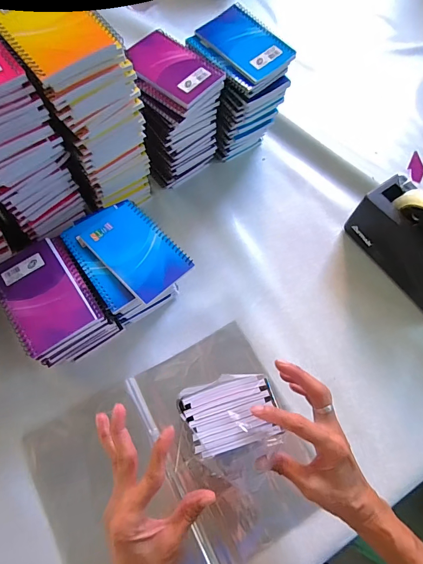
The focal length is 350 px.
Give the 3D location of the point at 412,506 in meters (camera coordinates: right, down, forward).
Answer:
(0.673, 0.751, 1.173)

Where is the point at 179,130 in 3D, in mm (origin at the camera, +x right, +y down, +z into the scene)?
(-45, -215, 496)

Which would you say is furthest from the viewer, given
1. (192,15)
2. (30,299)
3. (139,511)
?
(192,15)

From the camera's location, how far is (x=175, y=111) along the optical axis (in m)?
0.474

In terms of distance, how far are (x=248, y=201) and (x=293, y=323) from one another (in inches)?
9.01

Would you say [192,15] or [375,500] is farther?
[192,15]

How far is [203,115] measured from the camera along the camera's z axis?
516mm

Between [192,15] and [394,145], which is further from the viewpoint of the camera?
[192,15]

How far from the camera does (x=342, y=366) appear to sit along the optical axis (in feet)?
1.665

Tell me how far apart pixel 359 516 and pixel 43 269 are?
1.414 ft

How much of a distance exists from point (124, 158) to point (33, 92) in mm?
162

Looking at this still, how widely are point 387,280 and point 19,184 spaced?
0.536 m

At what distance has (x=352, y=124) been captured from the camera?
28.22 inches

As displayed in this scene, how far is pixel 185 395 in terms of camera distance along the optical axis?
0.359 m

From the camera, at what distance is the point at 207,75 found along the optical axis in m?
0.480

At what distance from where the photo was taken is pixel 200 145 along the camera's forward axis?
567 millimetres

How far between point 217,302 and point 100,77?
1.054ft

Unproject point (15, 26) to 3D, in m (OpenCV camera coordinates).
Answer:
(-0.190, -0.247, 0.340)

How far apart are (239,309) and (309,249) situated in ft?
0.530

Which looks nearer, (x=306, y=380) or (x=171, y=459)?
(x=306, y=380)

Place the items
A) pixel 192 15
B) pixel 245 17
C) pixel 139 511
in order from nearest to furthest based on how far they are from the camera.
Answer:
pixel 139 511 → pixel 245 17 → pixel 192 15

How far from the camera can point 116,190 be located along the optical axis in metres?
0.531

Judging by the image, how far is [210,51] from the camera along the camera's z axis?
0.508m
